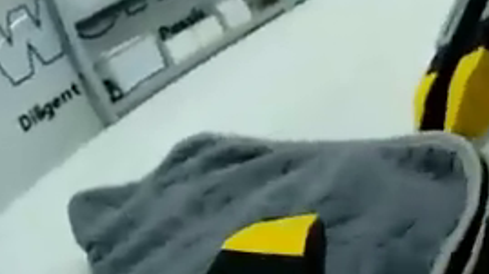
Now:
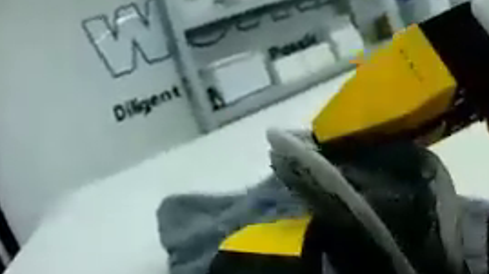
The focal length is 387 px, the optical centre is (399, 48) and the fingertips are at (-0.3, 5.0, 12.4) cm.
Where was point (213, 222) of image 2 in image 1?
[119, 212]
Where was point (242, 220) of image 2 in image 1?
[150, 208]
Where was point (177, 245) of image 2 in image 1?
[93, 240]
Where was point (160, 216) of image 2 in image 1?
[71, 214]
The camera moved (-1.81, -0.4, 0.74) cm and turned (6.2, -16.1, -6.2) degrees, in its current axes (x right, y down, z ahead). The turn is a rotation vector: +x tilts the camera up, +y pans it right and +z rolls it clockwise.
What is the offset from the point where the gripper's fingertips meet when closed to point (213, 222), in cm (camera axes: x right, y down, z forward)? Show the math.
Match in image 1: (119, 212)
Lens distortion: too large to triangulate
Depth by eye ≈ 26.1 cm
Right of the camera ≈ -14.9 cm
Down from the camera ≈ 14.0 cm
Offset = (right, down, depth) − fingertips = (-14.9, 14.0, 26.1) − (-0.3, 5.0, 12.4) = (-14.6, 9.0, 13.7) cm
Between the fingers? no
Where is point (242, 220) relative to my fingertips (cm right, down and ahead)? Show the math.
Match in image 1: (150, 208)
Lens distortion: too large to triangulate
Depth by eye ≈ 25.4 cm
Right of the camera ≈ -11.8 cm
Down from the camera ≈ 13.1 cm
Offset = (right, down, depth) − fingertips = (-11.8, 13.1, 25.4) − (-0.3, 5.0, 12.4) = (-11.5, 8.1, 13.0) cm
Between the fingers? no
